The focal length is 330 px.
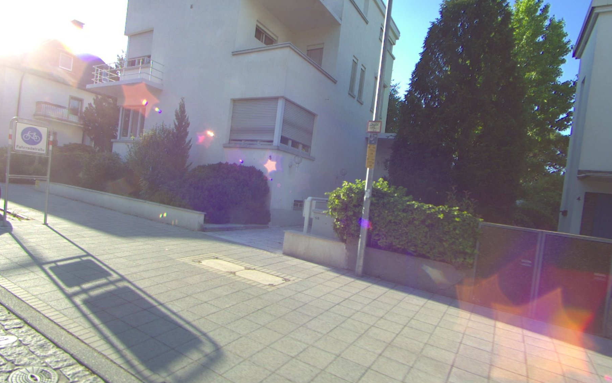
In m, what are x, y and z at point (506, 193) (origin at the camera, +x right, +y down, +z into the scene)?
(5.43, 0.07, 9.12)

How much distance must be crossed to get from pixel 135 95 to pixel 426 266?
1511 cm

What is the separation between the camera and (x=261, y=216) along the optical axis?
10.6 metres

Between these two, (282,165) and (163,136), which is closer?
(282,165)

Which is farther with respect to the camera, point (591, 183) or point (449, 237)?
point (591, 183)

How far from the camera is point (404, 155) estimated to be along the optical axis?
10183 millimetres

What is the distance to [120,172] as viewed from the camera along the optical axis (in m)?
13.5

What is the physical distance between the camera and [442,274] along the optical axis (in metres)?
5.46

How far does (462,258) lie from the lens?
5.28m

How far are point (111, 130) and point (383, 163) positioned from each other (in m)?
17.7

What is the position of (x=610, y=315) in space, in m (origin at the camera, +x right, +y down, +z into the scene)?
(3.98, 1.57, 4.38)

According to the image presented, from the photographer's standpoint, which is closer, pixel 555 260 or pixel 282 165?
pixel 555 260

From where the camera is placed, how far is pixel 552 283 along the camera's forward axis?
4716 mm

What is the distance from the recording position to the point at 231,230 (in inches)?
374

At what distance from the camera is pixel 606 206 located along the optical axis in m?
10.1

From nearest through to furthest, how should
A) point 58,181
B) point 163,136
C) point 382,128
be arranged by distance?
point 382,128 < point 163,136 < point 58,181

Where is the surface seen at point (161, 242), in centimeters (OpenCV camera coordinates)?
(-299, 102, 684)

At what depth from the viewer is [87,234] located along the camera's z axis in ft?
22.8

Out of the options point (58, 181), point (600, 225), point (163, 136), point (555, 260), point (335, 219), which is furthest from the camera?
point (58, 181)

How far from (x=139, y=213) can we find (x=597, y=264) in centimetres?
1038

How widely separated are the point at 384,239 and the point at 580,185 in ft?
27.5

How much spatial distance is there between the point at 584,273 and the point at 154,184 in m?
12.3

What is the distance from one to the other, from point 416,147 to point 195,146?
836 centimetres
